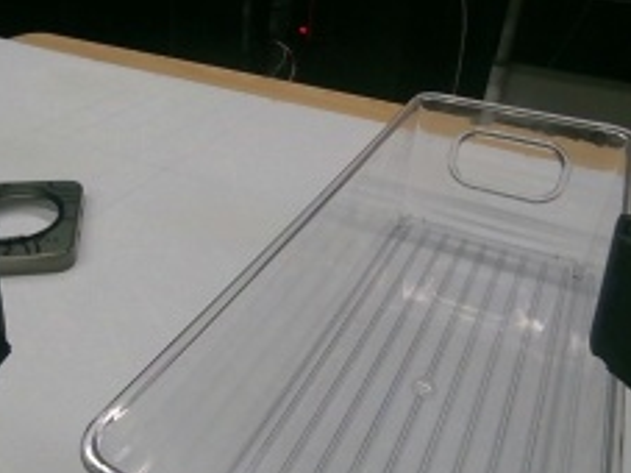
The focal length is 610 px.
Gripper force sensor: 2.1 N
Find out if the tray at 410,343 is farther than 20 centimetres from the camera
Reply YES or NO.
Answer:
YES.
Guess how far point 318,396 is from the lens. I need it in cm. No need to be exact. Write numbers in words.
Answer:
Twenty-four centimetres.
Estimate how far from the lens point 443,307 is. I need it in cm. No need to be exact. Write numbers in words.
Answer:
Twenty-nine centimetres.
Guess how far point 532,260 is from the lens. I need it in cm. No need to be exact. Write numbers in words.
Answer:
Thirty-three centimetres.
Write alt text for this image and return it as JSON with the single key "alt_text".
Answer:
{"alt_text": "A transparent ribbed plastic bin on a white table, beside a dark square piece with a round opening."}
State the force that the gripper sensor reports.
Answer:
2.1 N
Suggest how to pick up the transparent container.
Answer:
Grip it gently by the rim or handle cutout.
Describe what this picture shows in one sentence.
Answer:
A clear plastic bin with a ribbed base and an oval handle opening sits on a white tabletop, with part of a dark square object with a round hole to its left.
